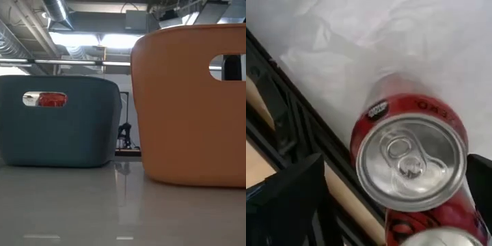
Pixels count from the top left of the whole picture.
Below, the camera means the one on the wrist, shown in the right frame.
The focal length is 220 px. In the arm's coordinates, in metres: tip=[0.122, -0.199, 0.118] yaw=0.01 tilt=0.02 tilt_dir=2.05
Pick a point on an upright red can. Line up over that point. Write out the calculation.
Upright red can: at (409, 160)
Spot straight below the gripper: (386, 153)
Offset right in the picture ≈ 0.012 m
Offset up in the picture ≈ -0.003 m
Picture right, in the arm's axes = (cos(yaw), sin(yaw)) = (cos(0.01), sin(0.01)) = (1.000, 0.010)
Picture up, in the arm's axes = (-sin(yaw), cos(yaw)) = (-0.010, 1.000)
Move = offset right × picture right + offset up × picture up = 0.012 × (1.000, 0.010) + (-0.003) × (-0.010, 1.000) = (0.012, -0.003) m
New position = tip + move = (0.122, -0.199) + (0.012, -0.003) = (0.134, -0.202) m
Length of the move = √(0.012² + (-0.003)²) = 0.012 m
Already lined up (within 0.02 m)? 0.012 < 0.02, so yes
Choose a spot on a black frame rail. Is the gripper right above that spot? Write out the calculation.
Black frame rail: at (277, 116)
Spot straight below the gripper: (386, 153)
Offset right in the picture ≈ -0.092 m
Offset up in the picture ≈ -0.002 m
Picture right, in the arm's axes = (cos(yaw), sin(yaw)) = (cos(0.01), sin(0.01)) = (1.000, 0.010)
Picture up, in the arm's axes = (-sin(yaw), cos(yaw)) = (-0.010, 1.000)
Move = offset right × picture right + offset up × picture up = -0.092 × (1.000, 0.010) + (-0.002) × (-0.010, 1.000) = (-0.092, -0.003) m
New position = tip + move = (0.122, -0.199) + (-0.092, -0.003) = (0.030, -0.202) m
Length of the move = √((-0.092)² + (-0.003)²) = 0.092 m
Lined up (within 0.02 m)? 0.092 ≥ 0.02, so no
